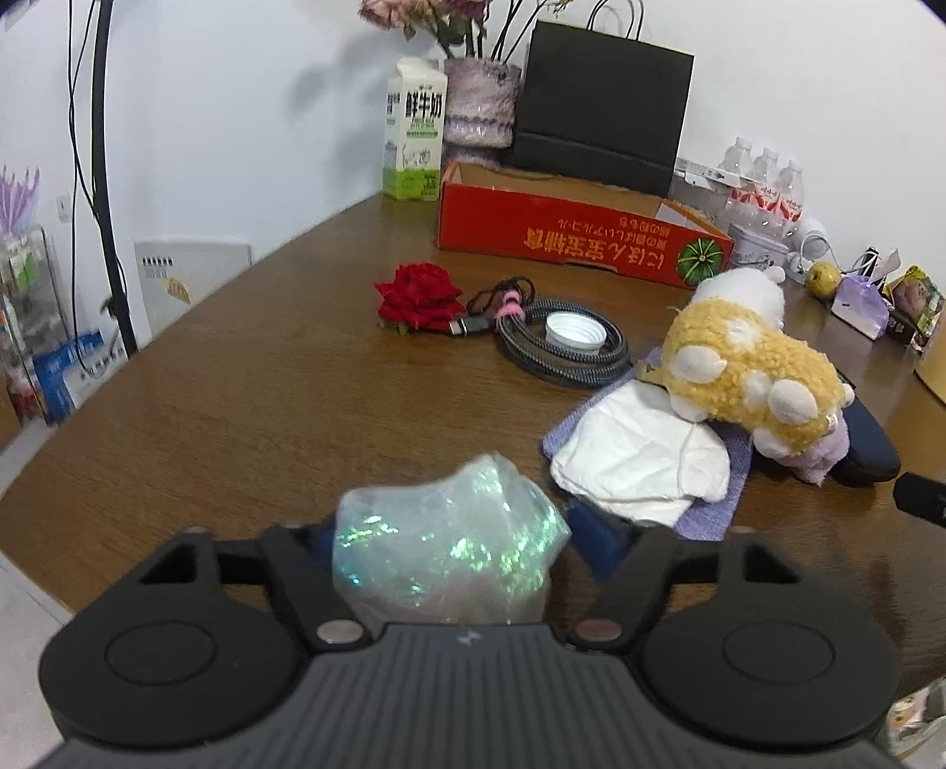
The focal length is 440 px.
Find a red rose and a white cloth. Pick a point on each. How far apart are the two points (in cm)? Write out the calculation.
Red rose: pixel (421, 294), depth: about 27.5 cm
White cloth: pixel (632, 455), depth: about 18.9 cm
Difference in the image plane: about 13.8 cm
Depth difference = 27.5 - 18.9 = 8.6 cm
Distance = sqrt(difference in the image plane^2 + depth difference^2) = sqrt(13.8^2 + 8.6^2) = 16.3 cm
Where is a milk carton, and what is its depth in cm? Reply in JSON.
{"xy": [418, 86], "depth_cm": 52.5}
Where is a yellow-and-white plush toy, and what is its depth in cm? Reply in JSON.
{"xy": [731, 364], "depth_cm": 18.2}
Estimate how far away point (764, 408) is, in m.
0.172
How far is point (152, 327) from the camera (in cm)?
104.0
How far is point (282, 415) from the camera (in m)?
0.207
